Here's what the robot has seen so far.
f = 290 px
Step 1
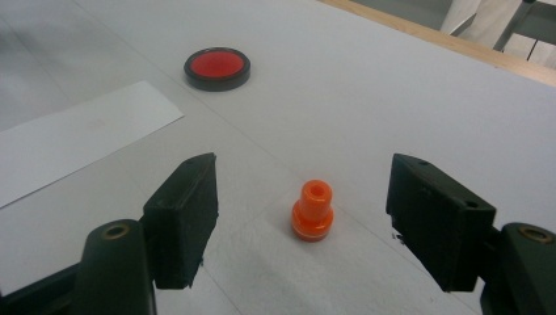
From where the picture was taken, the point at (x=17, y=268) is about 16 cm away.
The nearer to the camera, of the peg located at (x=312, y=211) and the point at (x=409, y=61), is the peg located at (x=312, y=211).
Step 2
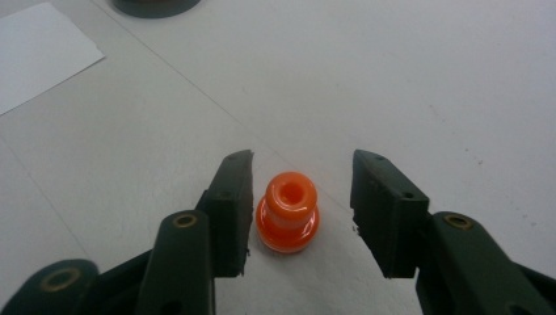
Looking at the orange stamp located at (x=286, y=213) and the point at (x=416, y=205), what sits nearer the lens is the point at (x=416, y=205).
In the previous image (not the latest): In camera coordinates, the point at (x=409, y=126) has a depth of 26 cm.
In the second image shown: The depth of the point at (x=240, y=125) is 15 cm.
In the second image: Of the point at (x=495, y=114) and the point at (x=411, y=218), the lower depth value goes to the point at (x=411, y=218).
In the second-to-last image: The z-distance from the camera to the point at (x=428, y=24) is 153 cm.
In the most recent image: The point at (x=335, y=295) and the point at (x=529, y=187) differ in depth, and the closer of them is the point at (x=335, y=295).
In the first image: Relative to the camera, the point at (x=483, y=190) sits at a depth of 21 cm.
